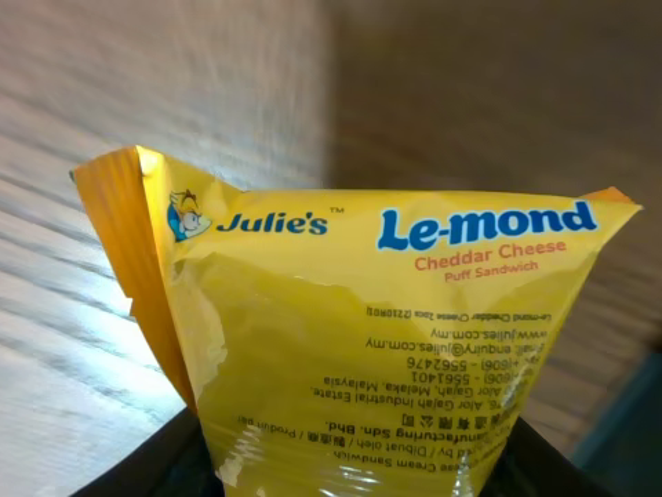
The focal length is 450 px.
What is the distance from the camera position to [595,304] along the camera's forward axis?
0.13 metres

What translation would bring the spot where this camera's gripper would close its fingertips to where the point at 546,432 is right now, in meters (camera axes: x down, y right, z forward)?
(0.029, 0.071, 0.053)

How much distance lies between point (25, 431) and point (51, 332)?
0.144ft

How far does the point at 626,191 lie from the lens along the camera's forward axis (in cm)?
11.9

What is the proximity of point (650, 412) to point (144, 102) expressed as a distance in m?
0.17

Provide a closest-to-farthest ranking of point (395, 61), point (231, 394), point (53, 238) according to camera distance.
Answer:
point (231, 394)
point (395, 61)
point (53, 238)

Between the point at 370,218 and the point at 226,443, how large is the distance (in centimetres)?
4.2

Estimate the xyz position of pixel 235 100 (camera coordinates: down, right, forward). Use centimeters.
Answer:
(-3.8, -2.4, 11.5)

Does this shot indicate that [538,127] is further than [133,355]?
No

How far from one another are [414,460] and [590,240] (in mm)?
39

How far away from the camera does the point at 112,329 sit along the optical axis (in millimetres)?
140

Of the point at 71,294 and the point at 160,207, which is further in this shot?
the point at 71,294

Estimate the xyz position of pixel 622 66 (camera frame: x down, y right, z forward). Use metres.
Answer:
(-0.045, 0.072, 0.108)

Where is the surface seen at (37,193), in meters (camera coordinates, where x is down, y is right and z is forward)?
(-0.015, -0.081, 0.126)

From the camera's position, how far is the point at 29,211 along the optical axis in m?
0.13

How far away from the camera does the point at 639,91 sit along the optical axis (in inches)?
4.32

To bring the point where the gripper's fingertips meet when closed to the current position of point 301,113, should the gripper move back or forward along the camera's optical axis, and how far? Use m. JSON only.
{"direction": "forward", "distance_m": 0.020}

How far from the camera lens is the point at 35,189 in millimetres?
125

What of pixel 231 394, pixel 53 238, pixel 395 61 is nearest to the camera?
pixel 231 394

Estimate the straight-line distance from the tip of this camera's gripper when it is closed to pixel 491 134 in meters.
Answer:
0.08

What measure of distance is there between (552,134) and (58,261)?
14.2 cm

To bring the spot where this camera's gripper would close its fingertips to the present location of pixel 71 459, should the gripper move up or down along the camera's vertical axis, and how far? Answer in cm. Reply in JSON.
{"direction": "down", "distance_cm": 4.1}

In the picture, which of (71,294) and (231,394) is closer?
(231,394)

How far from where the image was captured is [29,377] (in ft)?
0.48

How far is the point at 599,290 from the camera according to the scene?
129 millimetres

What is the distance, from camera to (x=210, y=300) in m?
0.06

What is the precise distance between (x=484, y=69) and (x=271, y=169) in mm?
60
